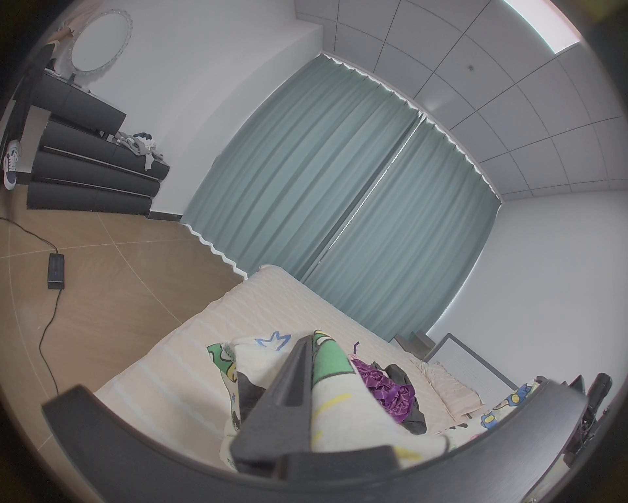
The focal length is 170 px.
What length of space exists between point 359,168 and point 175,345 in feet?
6.235

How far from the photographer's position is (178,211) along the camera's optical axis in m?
1.588

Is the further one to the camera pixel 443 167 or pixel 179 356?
pixel 443 167

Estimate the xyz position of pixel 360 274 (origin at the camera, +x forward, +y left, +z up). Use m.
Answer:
(1.743, -0.493, -0.247)

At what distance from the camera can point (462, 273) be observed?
68.38 inches

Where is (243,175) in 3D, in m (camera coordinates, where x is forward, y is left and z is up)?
(1.666, 0.756, 0.821)

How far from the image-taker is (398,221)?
5.507 ft

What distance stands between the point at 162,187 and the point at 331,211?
1707mm

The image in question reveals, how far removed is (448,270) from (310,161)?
205.5cm

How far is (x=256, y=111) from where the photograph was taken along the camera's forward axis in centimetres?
155.0

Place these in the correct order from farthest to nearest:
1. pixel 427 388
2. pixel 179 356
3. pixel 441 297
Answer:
1. pixel 441 297
2. pixel 427 388
3. pixel 179 356

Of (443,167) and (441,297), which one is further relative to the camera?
(441,297)

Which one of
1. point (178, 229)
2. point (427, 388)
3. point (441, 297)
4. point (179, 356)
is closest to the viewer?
point (179, 356)

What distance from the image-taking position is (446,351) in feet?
4.401

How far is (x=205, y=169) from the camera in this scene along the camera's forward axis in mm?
1567

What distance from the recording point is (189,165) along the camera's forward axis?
4.426ft

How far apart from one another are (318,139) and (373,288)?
5.613 feet

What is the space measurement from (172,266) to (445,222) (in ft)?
8.970

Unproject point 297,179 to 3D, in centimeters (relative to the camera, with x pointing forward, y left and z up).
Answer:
(167.0, 17.0, 74.3)

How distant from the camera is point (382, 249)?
1711 millimetres

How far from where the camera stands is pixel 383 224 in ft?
5.524

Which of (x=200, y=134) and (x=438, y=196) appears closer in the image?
(x=200, y=134)

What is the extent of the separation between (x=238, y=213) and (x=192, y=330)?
155.7cm
